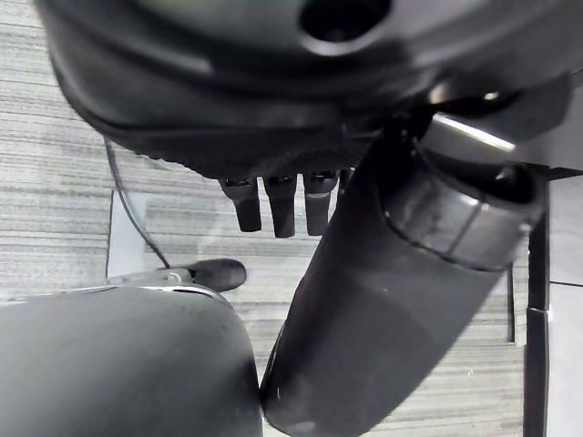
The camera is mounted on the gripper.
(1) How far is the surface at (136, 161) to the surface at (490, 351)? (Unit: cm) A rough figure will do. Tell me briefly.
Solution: Around 95 centimetres, point to point.
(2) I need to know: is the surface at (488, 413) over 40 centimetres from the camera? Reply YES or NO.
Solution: YES
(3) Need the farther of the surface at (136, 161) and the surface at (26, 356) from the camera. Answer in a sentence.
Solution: My answer is the surface at (136, 161).
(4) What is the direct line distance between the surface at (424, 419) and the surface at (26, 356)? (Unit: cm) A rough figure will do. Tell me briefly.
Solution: About 79 centimetres.
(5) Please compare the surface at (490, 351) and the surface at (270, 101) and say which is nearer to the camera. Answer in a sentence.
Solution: It looks like the surface at (270, 101) is nearer.
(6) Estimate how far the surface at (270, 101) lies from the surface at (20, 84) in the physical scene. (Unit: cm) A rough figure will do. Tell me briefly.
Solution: Around 78 centimetres.
